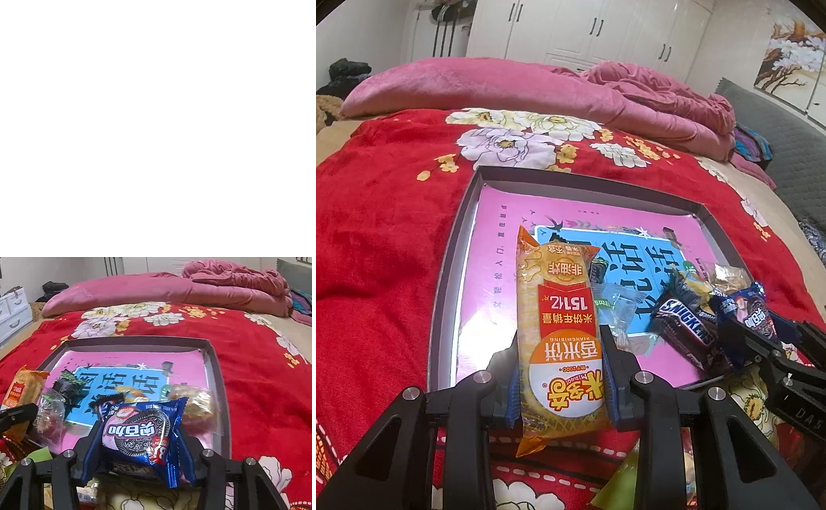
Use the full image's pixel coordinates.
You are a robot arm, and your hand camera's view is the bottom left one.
point-to-point distance the surface at (222,314)–the pink quilt at (166,288) (m):
0.28
the tray at (218,370) depth (m):
0.20
the blue cookie pack at (140,429) or the rice cracker pack at (24,387) in front:
blue cookie pack
lens-to-surface at (28,282) distance (m):
1.14
camera range to the pink quilt at (166,288) (m):
0.53
